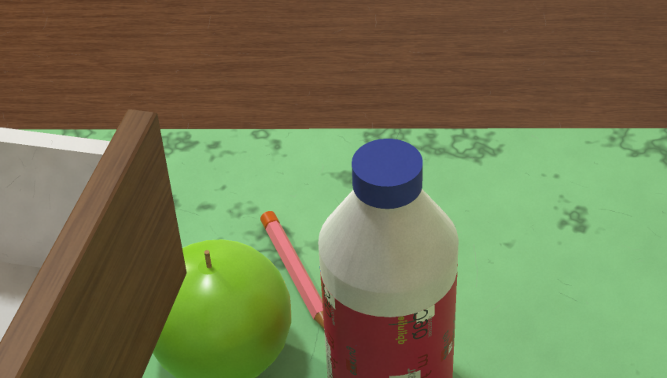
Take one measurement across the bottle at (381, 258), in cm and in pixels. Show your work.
Physical span ≈ 6.1 cm
Edge pixels: (319, 258), (457, 258)
Span in pixels = 457 − 319 = 138 px
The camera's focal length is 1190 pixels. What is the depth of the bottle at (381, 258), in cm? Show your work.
Depth = focal length × physical span / span in pixels = 1190 × 6.1 / 138 = 52.6 cm
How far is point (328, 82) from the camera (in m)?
2.283
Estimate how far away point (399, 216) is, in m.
0.504
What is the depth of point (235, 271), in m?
0.580
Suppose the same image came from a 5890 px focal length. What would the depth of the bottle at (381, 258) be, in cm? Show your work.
Depth = focal length × physical span / span in pixels = 5890 × 6.1 / 138 = 260.4 cm
